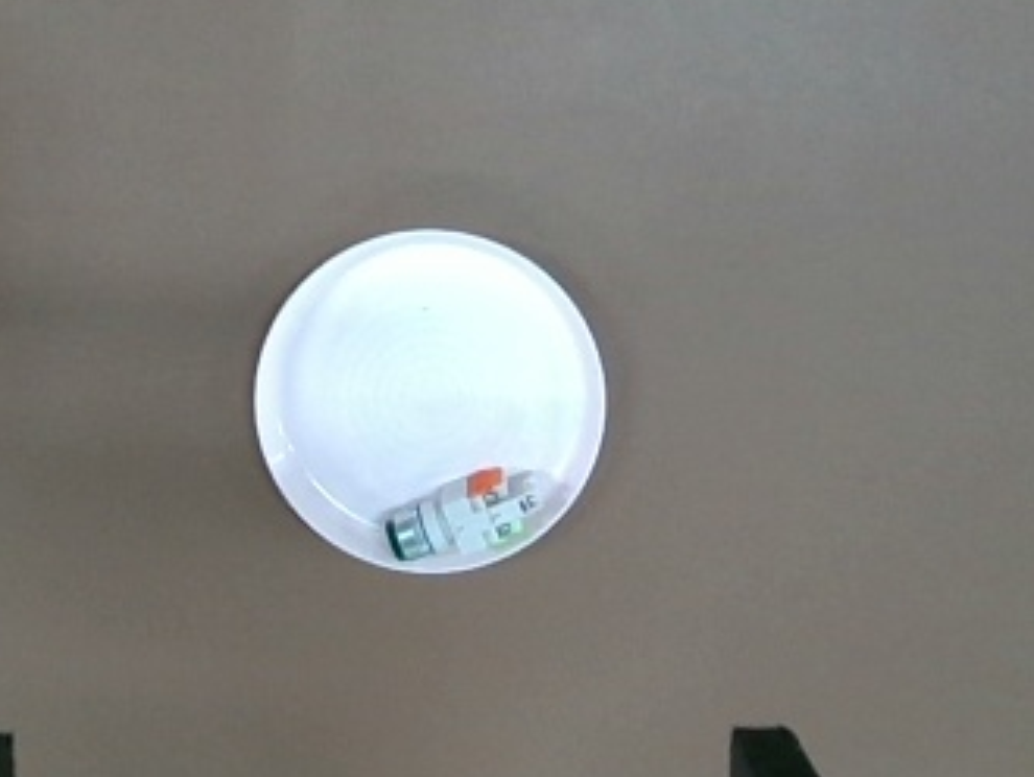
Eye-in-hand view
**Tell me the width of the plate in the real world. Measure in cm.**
roughly 18.5 cm

